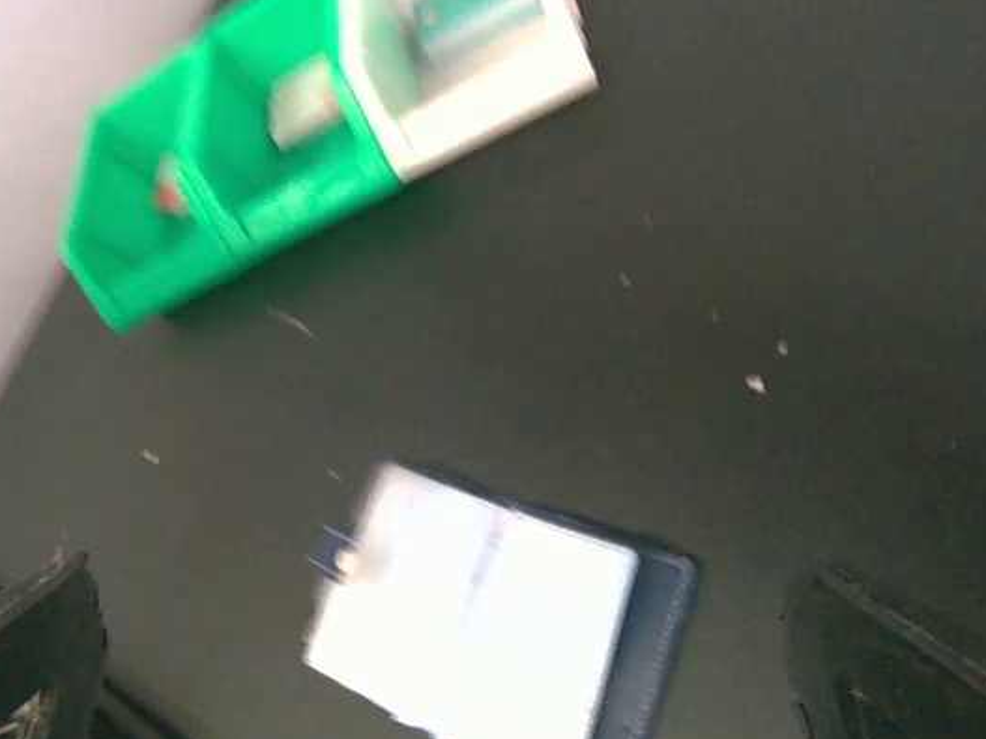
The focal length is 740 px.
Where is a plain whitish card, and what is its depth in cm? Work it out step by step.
Position in the image: (476, 629)
Opposite edges: (433, 734), (513, 511)
Size in the image = sqrt((513 - 433)**2 + (734 - 511)**2) = 237 px
Actual size ~ 9.5 cm
Distance = focal length * actual size / size in the image = 740 * 9.5 / 237 = 29.7 cm
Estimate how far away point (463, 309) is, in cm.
38.7
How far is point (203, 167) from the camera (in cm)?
44.9
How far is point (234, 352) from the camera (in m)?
0.475
